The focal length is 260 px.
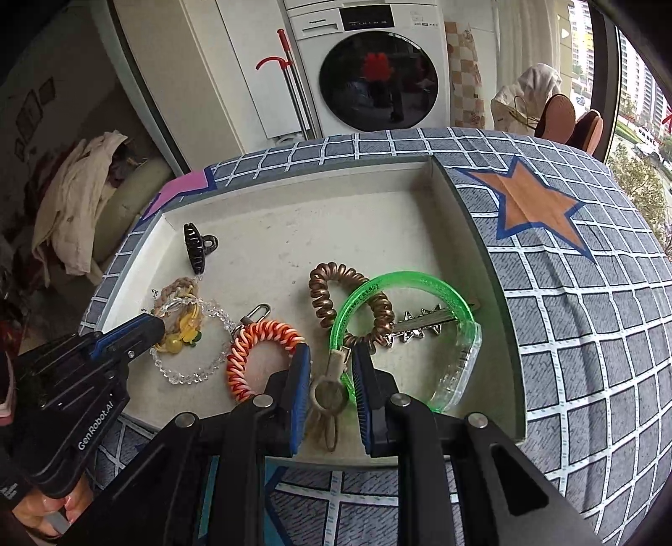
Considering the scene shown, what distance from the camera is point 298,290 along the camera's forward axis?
0.564 feet

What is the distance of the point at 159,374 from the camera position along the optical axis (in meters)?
0.155

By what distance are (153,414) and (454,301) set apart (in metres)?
0.206

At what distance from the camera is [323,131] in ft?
3.341

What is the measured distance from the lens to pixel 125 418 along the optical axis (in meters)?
0.137

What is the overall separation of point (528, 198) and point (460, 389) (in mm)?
201

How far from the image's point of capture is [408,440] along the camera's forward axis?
2.37 inches

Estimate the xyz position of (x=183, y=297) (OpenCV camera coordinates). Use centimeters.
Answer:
(-11.6, 0.9, 18.2)

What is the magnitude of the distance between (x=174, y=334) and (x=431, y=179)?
236mm

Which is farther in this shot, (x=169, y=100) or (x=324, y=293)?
(x=169, y=100)

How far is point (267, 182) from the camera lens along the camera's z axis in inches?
8.49

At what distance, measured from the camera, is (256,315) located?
0.166 m

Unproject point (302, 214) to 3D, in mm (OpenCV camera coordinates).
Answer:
(-23, -63, 218)

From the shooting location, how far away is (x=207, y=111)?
0.677 m

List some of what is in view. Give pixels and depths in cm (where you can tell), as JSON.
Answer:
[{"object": "silver star hairpin", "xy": [420, 325], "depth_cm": 13.3}, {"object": "gold hair clip", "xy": [329, 393], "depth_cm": 11.2}, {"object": "orange spiral tie", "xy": [261, 336]}, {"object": "green bangle", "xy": [420, 286]}, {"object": "brown spiral tie", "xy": [331, 290]}]

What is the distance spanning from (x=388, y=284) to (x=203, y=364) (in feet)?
0.418

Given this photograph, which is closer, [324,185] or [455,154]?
[324,185]

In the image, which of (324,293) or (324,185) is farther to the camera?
(324,185)
